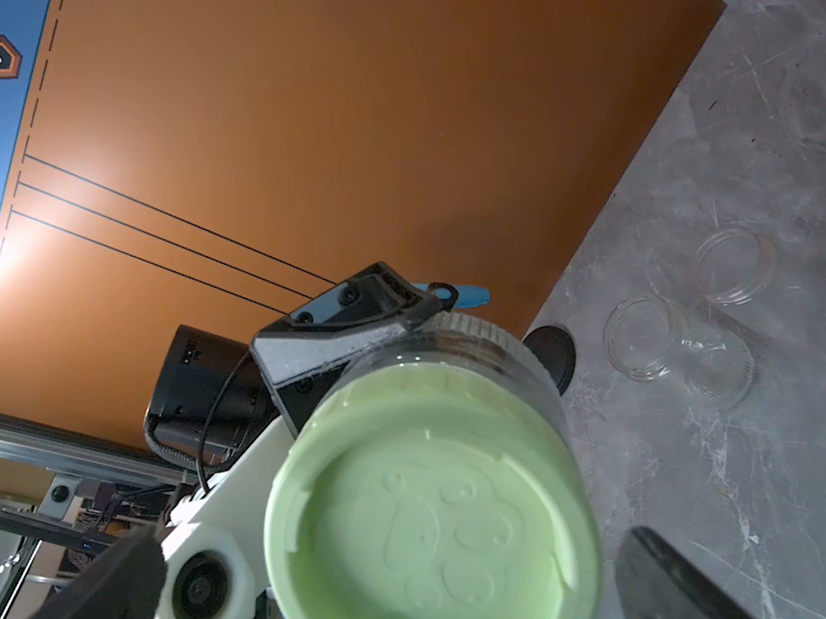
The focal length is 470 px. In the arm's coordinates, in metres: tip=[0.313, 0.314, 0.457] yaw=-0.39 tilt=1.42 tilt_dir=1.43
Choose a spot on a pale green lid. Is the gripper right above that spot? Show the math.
Pale green lid: pixel (433, 538)
Where the gripper would land: (520, 586)
Error right in the image ≈ -0.009 m
Error up in the image ≈ 0.009 m
Image right, in the arm's axes = (cos(yaw), sin(yaw)) = (cos(-0.39), sin(-0.39)) = (0.925, -0.380)
Image up, in the arm's axes = (-sin(yaw), cos(yaw)) = (0.380, 0.925)
Move = error right × image right + error up × image up = -0.009 × (0.925, -0.380) + 0.009 × (0.380, 0.925) = (-0.005, 0.012) m
Goal = tip + move = (0.313, 0.314) + (-0.005, 0.012) = (0.308, 0.326) m
Distance to move = √((-0.005)² + 0.012²) = 0.013 m
Lined up (within 0.02 m)? 0.013 < 0.02, so yes
